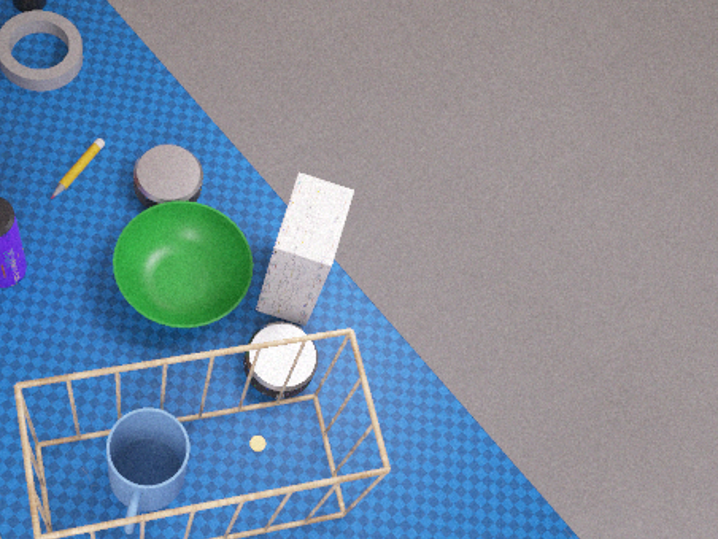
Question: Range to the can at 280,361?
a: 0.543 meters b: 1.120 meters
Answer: b

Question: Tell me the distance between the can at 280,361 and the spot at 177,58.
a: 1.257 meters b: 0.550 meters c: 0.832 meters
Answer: a

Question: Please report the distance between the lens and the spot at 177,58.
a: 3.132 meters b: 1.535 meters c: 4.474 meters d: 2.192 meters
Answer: d

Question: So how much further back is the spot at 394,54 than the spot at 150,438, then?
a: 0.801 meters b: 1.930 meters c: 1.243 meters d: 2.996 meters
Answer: c

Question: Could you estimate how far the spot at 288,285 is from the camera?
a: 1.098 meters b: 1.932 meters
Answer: a

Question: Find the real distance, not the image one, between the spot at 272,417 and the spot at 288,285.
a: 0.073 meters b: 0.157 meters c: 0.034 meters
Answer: b

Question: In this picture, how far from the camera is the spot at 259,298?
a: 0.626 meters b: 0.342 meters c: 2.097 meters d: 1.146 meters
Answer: d

